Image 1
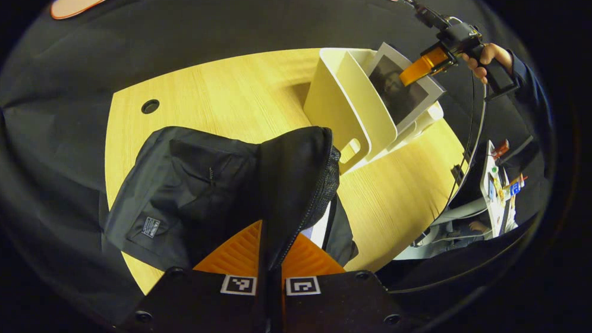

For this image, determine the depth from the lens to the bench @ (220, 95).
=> Approximately 0.452 m.
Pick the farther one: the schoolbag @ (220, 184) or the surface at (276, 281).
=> The schoolbag @ (220, 184).
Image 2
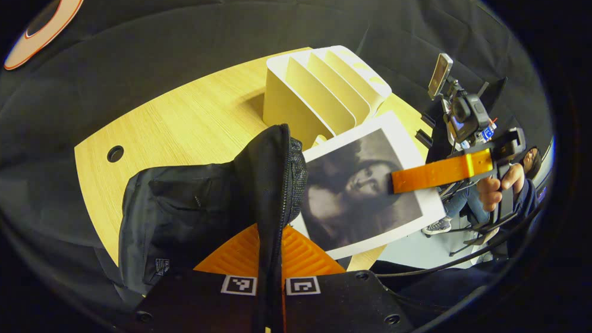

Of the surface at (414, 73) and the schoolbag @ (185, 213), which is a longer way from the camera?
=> The surface at (414, 73).
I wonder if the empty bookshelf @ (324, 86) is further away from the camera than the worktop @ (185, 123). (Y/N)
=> N.
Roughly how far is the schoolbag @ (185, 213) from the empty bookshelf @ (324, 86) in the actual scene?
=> Approximately 0.404 m.
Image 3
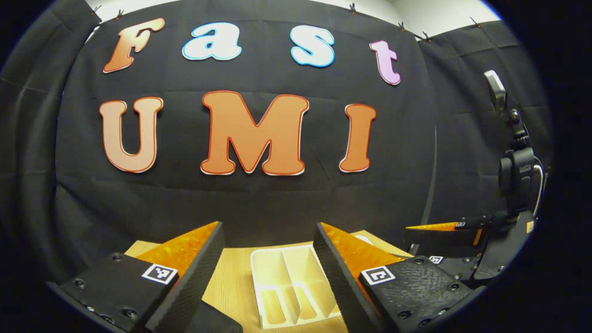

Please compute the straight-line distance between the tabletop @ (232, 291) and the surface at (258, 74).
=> Approximately 0.669 m.
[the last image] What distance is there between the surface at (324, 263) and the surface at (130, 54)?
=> Approximately 0.701 m.
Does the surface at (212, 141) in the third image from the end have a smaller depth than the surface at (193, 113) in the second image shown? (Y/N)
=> Y.
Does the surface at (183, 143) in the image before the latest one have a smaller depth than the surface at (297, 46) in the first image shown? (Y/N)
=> Y.
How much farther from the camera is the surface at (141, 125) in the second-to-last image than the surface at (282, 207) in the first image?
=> 0.270 m.
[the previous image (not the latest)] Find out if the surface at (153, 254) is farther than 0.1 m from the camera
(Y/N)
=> Y.
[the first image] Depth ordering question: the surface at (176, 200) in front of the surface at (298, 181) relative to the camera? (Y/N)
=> N.
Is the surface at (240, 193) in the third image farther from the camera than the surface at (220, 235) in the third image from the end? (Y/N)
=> Y.
